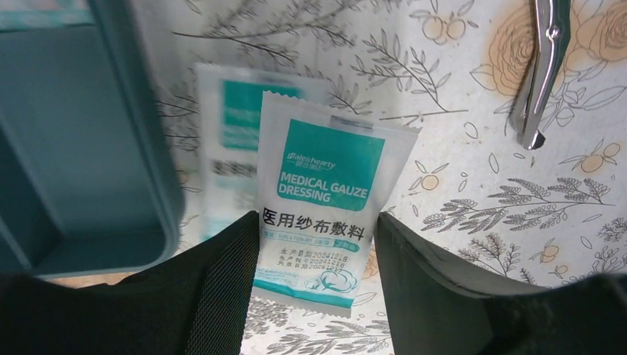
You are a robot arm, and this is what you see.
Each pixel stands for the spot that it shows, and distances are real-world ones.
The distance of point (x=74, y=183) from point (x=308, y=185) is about 5 inches.
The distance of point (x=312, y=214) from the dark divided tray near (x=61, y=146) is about 5 inches.
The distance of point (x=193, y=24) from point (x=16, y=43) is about 3 inches.
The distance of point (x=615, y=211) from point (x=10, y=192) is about 13 inches.
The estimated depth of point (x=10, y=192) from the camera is 6 inches.
